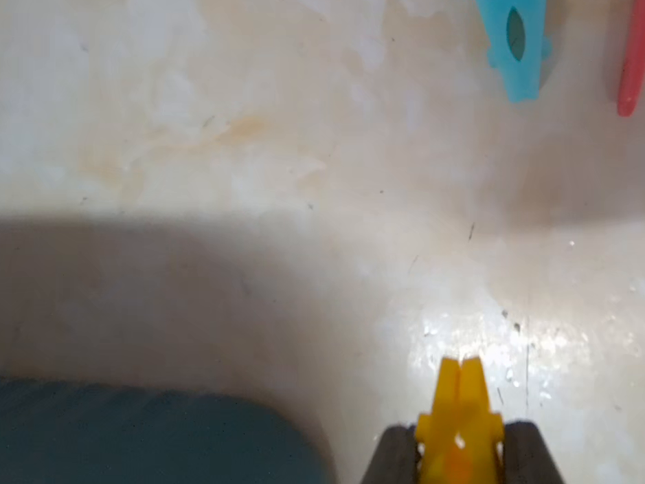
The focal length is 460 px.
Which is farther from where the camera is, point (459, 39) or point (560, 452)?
point (560, 452)

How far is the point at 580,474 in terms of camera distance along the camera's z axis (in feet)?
0.475

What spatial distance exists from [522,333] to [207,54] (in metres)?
0.127

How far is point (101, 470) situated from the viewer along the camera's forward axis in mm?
147

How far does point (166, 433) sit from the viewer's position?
0.163 metres

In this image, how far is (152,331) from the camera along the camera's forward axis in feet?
0.651

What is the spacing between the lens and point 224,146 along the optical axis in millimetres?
161

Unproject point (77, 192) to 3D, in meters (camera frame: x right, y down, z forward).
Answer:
(-0.081, -0.018, 0.191)

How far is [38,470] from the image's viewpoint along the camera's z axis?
150mm

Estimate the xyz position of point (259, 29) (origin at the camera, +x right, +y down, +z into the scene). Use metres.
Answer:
(-0.017, -0.059, 0.143)

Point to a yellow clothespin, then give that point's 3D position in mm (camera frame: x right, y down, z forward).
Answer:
[459,472], at (25, 38, 82)

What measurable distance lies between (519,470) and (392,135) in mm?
90

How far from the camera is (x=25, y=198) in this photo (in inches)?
7.93

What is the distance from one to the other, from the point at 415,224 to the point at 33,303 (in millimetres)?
156

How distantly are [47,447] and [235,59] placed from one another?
11.6cm

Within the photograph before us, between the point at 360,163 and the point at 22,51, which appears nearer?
the point at 360,163

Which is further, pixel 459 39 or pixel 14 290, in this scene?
pixel 14 290

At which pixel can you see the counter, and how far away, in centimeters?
(150, 42), 16.0 centimeters

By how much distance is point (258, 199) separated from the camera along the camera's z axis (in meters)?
0.162
